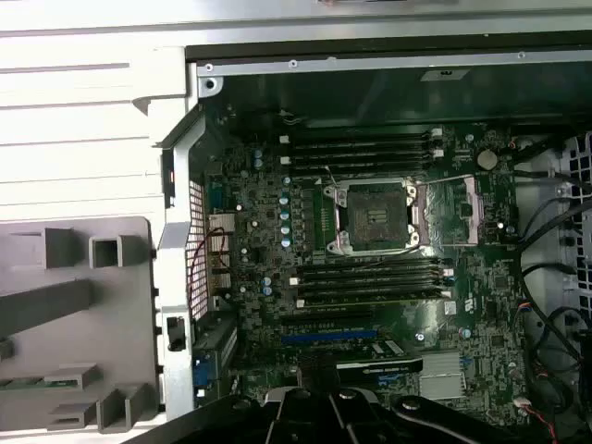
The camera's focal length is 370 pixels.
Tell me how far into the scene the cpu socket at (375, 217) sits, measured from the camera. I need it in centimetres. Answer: Approximately 36.2 cm.
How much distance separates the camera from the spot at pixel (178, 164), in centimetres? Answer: Approximately 22.7 cm.
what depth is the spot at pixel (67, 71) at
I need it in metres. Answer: The depth is 0.383 m.
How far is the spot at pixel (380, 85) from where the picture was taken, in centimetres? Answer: It's 25.4 cm away.
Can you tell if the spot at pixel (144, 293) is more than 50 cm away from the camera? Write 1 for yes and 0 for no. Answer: 0
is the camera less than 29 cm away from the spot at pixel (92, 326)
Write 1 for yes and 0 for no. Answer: 0
